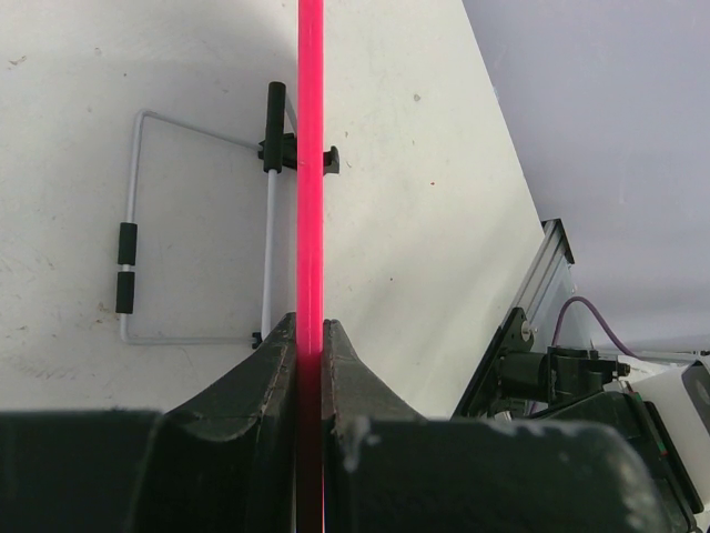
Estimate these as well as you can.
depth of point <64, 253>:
27.0 centimetres
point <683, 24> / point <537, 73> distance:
16.7 centimetres
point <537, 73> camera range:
67.9 centimetres
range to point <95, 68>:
28.7 centimetres
